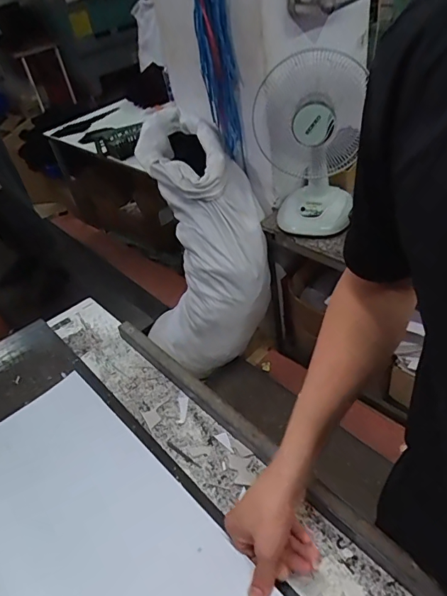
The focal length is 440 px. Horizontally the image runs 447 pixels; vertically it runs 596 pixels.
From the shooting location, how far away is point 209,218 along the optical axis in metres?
1.469

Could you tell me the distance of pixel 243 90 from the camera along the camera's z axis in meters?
1.386

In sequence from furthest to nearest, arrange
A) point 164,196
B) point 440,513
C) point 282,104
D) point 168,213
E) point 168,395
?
1. point 168,213
2. point 164,196
3. point 282,104
4. point 168,395
5. point 440,513

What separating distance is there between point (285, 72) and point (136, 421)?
1.112 m

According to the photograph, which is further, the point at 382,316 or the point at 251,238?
the point at 251,238

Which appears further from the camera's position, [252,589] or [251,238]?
[251,238]

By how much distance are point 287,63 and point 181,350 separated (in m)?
1.099

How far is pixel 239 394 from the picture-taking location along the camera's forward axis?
1677mm

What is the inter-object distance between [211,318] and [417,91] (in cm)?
136.9

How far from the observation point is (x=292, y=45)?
1.356 meters

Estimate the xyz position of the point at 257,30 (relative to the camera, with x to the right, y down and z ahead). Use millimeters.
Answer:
(93, -742, 1227)

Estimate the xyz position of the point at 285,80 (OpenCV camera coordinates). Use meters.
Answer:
(0.189, -0.663, 1.351)

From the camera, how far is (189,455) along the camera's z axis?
63.7cm

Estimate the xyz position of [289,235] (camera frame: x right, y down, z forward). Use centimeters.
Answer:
(22.3, -21.4, 150.7)

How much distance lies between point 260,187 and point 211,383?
76.6 cm

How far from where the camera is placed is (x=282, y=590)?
1.516 feet

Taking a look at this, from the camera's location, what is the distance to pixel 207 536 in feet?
1.714

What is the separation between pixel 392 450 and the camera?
4.948ft

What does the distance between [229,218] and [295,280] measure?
41.1cm

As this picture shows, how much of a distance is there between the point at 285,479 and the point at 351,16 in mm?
1591

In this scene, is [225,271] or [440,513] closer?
[440,513]

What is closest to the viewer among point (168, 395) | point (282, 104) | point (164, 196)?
point (168, 395)

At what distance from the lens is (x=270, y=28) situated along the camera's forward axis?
124.6 centimetres
